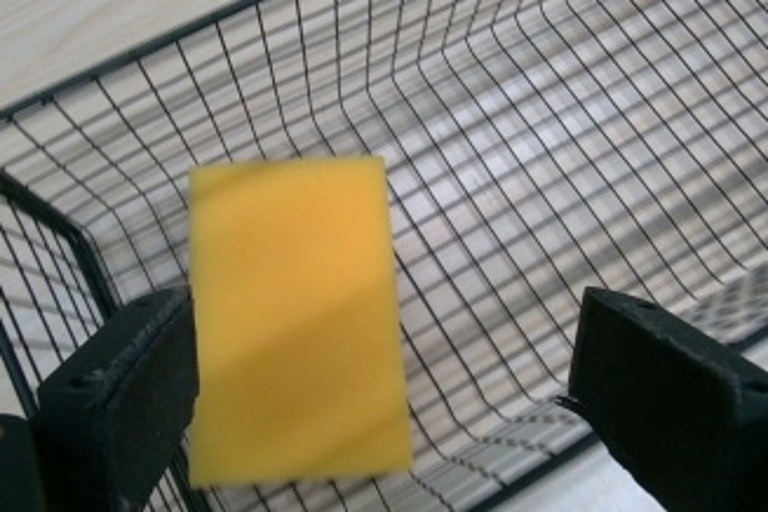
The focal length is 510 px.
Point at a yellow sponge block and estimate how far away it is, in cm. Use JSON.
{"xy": [301, 405], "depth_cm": 15.8}
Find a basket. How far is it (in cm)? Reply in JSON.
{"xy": [604, 135], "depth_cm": 21.6}
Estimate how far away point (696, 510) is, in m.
0.067
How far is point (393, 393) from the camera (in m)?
0.159
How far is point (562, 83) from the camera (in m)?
0.222
